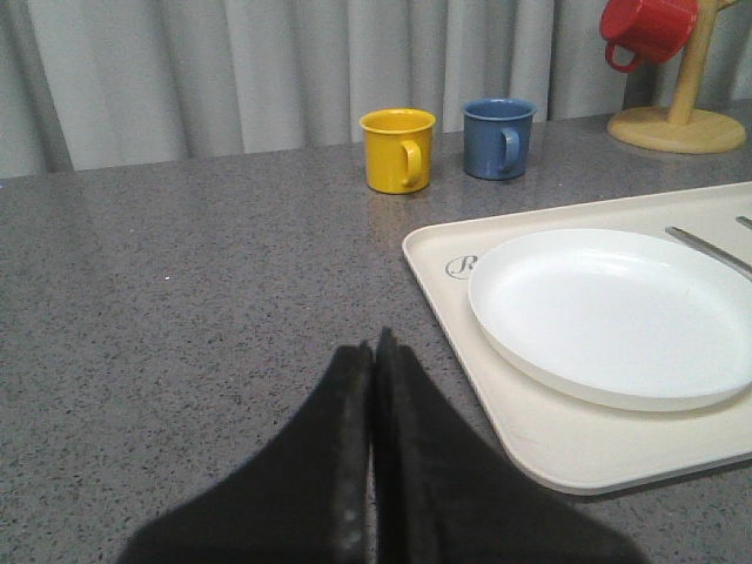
Can you estimate how wide the yellow mug seen at (397, 132) actually is? Give it in inches. 2.6 inches.
whats closer to the camera the wooden mug tree seen at (683, 128) or the yellow mug seen at (397, 132) The yellow mug.
Which is the closer of the two, the tray seen at (578, 447) or the red mug seen at (653, 28)? The tray.
